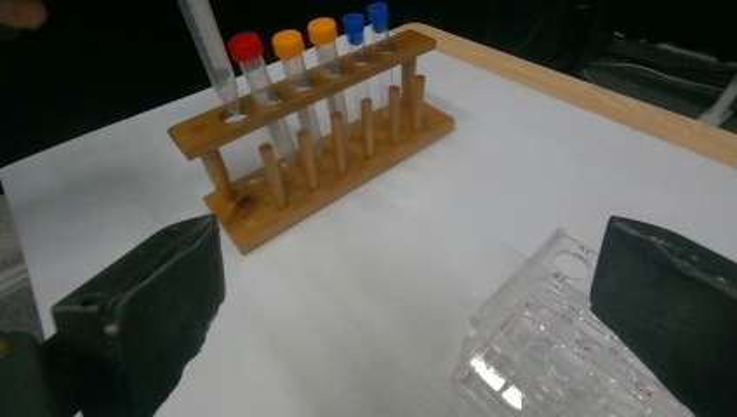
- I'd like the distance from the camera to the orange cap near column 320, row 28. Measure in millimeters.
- 274 mm.
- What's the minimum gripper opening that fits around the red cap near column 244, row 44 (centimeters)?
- 2.1 cm.
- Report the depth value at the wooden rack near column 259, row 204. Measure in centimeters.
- 30.7 cm.
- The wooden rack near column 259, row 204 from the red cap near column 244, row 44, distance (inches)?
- 4.7 in.
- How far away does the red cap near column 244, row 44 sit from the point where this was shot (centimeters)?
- 24.6 cm.
